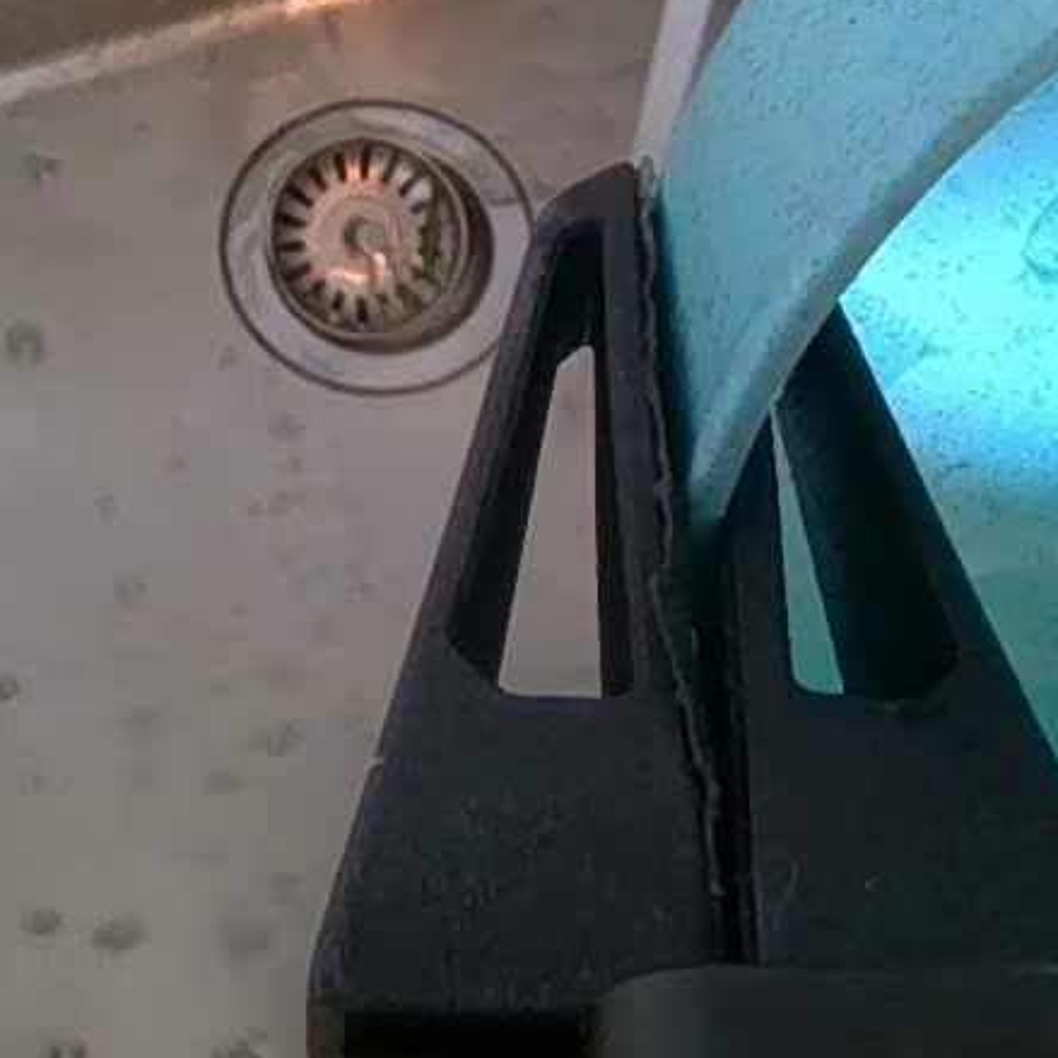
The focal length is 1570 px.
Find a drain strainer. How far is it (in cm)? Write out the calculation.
Position in the image: (374, 218)
Edges: (326, 382), (414, 109)
Size in the image = √((414 − 326)² + (382 − 109)²) = 287 px
Real size ≈ 11.0 cm
Depth = focal length × real size / size in the image = 1570 × 11.0 / 287 = 60.2 cm
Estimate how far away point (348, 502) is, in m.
0.55
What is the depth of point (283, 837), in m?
0.51
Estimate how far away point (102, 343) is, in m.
0.55
